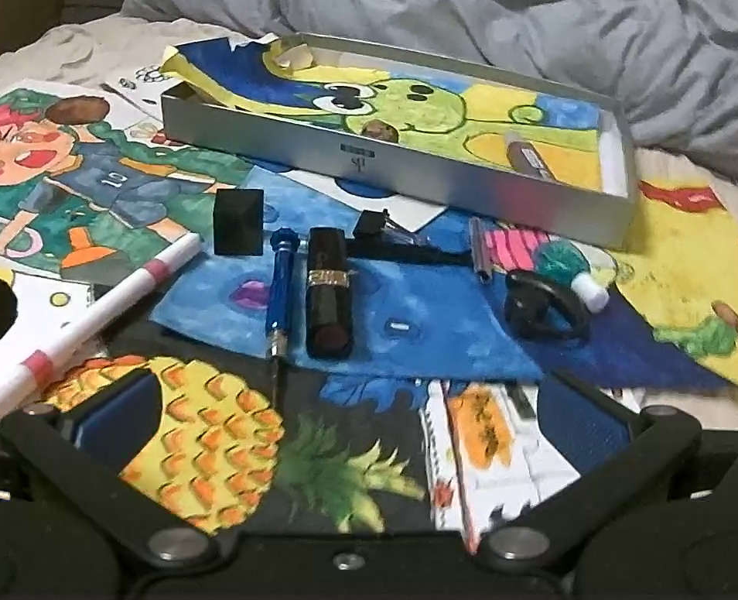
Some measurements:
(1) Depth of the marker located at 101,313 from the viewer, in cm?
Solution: 24.0
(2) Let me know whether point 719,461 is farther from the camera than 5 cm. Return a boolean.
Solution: true
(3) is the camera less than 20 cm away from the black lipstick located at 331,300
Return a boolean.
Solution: false
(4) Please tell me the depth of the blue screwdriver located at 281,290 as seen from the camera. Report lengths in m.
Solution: 0.275
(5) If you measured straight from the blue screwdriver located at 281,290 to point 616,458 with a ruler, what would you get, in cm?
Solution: 21.6
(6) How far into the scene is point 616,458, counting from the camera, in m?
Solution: 0.075
